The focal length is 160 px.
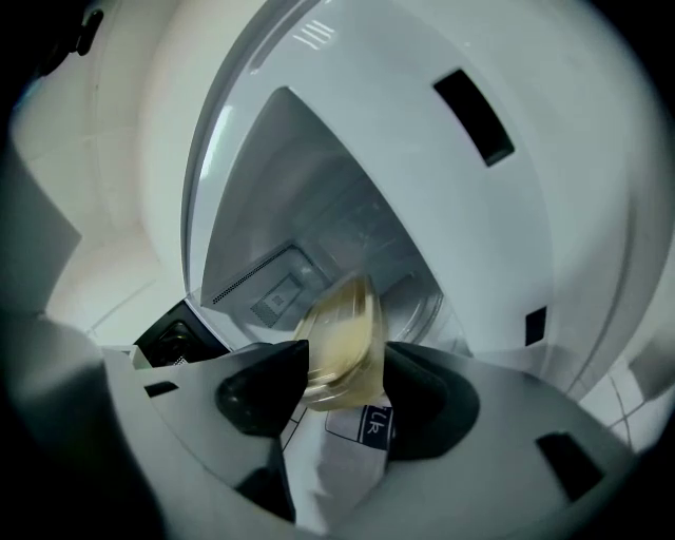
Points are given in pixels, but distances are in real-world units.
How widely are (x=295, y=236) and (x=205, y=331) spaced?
0.891 ft

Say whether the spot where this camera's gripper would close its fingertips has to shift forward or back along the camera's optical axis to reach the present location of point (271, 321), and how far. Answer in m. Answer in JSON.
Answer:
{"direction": "forward", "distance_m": 0.190}

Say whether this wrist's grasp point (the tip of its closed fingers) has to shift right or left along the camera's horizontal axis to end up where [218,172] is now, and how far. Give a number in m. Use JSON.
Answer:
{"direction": "left", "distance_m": 0.047}

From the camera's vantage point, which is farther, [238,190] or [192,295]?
[192,295]

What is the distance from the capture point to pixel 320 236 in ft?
1.259

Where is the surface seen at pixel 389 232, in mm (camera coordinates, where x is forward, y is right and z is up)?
(315, 103, 71)

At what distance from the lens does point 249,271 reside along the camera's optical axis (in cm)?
27.5

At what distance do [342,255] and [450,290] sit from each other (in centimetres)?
34.5

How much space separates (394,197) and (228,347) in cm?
29.2

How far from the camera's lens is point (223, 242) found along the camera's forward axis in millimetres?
102

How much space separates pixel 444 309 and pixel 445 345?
0.127ft

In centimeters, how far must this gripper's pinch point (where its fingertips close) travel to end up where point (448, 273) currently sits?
9.1

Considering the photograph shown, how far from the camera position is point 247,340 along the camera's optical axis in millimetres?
225

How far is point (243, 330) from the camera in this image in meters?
0.231

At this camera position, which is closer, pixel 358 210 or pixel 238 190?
pixel 238 190

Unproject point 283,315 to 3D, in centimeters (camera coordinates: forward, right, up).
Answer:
(32.1, -12.0, -10.5)

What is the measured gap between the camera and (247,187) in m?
0.070

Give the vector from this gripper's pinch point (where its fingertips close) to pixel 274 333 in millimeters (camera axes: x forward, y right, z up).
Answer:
(179, -120, -78)

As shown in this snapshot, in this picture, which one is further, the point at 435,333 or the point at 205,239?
the point at 435,333

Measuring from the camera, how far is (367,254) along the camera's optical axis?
0.358m

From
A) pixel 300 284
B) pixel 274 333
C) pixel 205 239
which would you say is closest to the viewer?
pixel 205 239

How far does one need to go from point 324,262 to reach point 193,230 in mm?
329

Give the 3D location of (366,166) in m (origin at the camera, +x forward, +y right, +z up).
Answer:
(0.037, 0.007, 0.026)

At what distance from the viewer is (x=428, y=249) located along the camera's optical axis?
4.3 centimetres

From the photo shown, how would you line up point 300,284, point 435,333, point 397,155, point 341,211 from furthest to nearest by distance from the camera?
point 300,284 > point 341,211 > point 435,333 > point 397,155

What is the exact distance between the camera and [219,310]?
0.212 m

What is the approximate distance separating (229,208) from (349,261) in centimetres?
32.5
